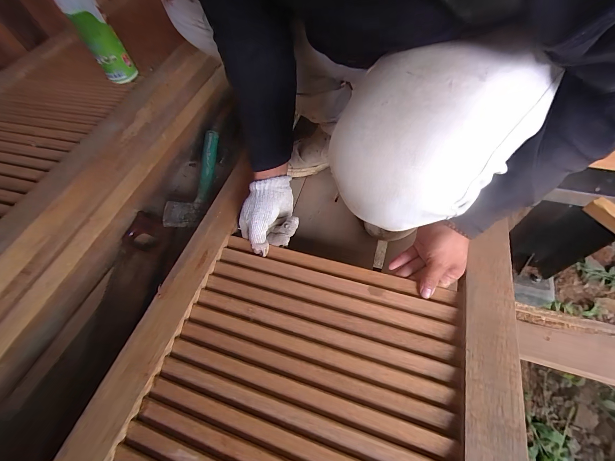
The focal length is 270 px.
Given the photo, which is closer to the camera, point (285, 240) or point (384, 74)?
point (384, 74)

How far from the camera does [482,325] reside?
354 mm

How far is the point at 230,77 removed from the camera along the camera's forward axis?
390 mm

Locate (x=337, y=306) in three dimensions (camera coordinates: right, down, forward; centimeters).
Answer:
(4.4, 11.3, 39.9)

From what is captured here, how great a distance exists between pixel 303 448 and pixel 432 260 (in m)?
0.281

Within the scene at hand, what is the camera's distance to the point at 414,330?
0.369 metres

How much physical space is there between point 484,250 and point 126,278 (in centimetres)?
62.7

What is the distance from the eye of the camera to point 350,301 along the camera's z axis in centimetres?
39.9

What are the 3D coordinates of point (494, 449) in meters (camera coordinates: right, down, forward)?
(0.198, 0.233, 0.286)

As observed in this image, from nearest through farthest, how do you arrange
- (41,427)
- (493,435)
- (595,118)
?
(595,118), (493,435), (41,427)

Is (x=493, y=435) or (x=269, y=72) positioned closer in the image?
(x=493, y=435)

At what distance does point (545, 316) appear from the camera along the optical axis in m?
0.448

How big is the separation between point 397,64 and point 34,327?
2.109 feet

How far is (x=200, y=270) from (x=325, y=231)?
24.9 centimetres

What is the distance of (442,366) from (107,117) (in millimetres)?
735

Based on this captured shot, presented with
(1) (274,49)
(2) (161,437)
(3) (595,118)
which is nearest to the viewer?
(3) (595,118)

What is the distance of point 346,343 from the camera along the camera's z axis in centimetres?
37.1

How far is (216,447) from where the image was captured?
1.042 feet

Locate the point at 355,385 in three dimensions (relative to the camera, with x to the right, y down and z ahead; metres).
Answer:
(0.062, 0.198, 0.344)

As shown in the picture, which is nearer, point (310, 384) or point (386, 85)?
point (386, 85)

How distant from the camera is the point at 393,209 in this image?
216 millimetres

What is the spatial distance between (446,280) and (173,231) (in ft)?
1.725

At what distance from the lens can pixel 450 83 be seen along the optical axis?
190mm
